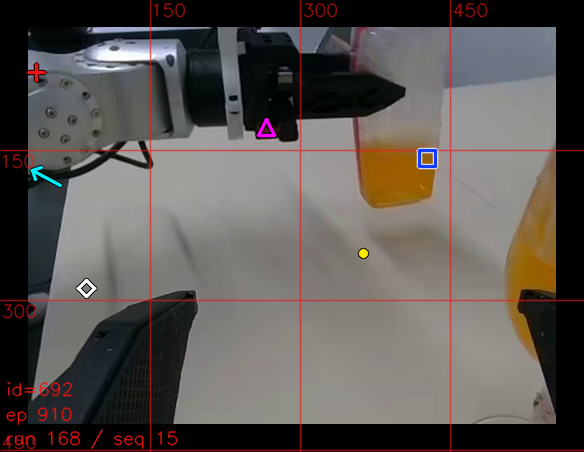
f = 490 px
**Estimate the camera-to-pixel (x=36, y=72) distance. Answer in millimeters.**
From the lens, pixel (x=36, y=72) is about 274mm away.

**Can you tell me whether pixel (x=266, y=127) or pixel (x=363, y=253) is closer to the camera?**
Checking pixel (x=266, y=127) against pixel (x=363, y=253), the one with less depth is pixel (x=266, y=127).

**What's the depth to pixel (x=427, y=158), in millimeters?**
The distance from the camera to pixel (x=427, y=158) is 363mm.

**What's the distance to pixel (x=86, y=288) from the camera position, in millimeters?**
The camera is separated from pixel (x=86, y=288) by 365mm.

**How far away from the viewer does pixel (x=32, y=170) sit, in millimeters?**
Along the camera's viewing axis, pixel (x=32, y=170) is 294mm out.

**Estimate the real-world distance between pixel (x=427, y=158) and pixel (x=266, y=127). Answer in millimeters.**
From pixel (x=427, y=158) to pixel (x=266, y=127) it is 125mm.

